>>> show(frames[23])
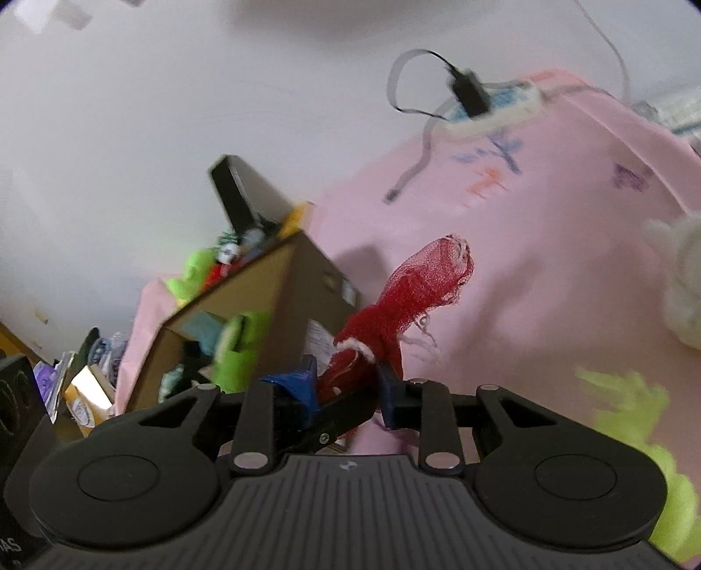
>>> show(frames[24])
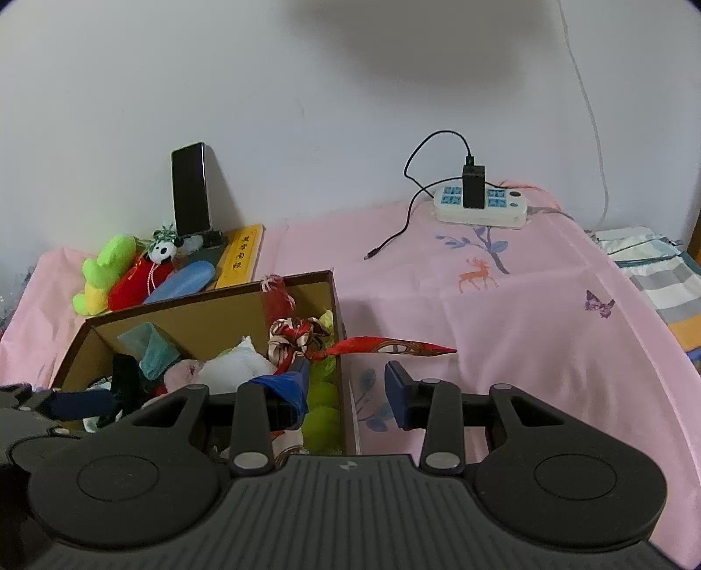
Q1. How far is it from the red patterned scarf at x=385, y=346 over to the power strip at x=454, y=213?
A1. About 37.6 centimeters.

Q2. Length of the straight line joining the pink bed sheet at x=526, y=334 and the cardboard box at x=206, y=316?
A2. Somewhere around 36.0 centimeters.

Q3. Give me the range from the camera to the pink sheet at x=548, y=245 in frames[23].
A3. About 25.4 centimeters from the camera.

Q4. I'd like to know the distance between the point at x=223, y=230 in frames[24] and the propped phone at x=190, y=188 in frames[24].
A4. My estimate is 13.3 centimeters.

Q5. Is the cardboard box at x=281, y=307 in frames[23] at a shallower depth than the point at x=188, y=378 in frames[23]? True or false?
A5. true

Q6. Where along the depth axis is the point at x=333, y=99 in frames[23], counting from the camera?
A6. It's roughly 52.4 centimeters from the lens.

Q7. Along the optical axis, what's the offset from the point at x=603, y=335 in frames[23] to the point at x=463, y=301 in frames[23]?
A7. I'd say 10.4 centimeters.

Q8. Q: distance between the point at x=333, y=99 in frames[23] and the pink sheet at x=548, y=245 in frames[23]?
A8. Estimated: 45.9 centimeters.

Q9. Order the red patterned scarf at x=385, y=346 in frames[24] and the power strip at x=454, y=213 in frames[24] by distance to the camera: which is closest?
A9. That would be the red patterned scarf.

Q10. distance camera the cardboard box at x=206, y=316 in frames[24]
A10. 32.5 centimeters or so.

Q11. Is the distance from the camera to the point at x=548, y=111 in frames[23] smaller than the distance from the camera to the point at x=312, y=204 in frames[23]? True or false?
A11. true

